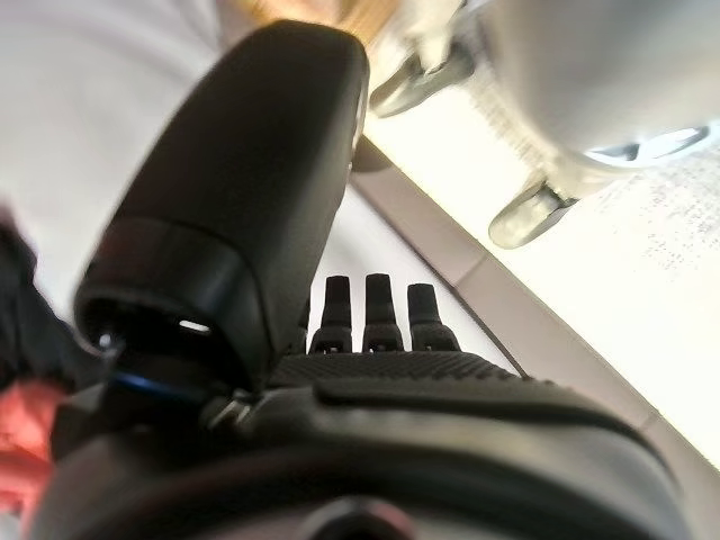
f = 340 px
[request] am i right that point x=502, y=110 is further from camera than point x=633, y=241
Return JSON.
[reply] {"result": true}
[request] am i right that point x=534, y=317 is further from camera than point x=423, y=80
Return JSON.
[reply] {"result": false}
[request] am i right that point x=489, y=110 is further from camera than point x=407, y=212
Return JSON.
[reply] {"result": true}
